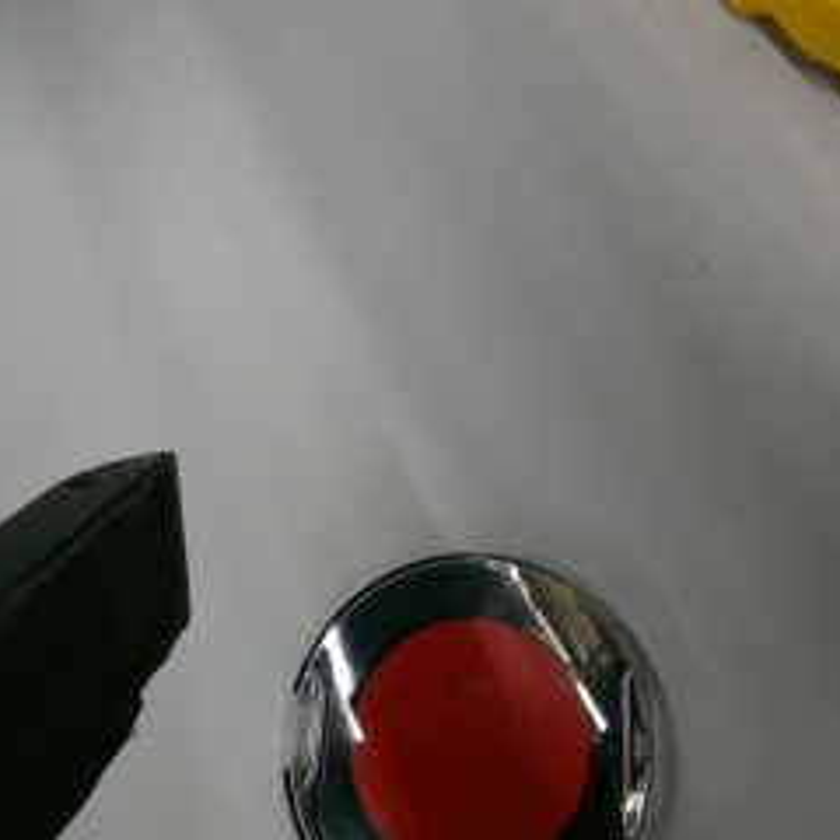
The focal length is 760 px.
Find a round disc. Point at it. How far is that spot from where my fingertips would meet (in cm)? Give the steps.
Where the fingertips would meet: pixel (538, 464), depth ≈ 11.2 cm
Round disc: pixel (474, 726), depth ≈ 12.9 cm
Ahead = object depth - fingertip depth = 12.9 - 11.2 = 1.7 cm
Right of the fingertips ≈ -1.0 cm
Down from the fingertips ≈ 4.5 cm
Distance = √(ahead² + right² + down²) = √(1.7² + (-1.0)² + 4.5²) = 4.9 cm
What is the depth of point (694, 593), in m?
0.14
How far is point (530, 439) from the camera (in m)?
0.15
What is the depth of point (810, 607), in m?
0.14
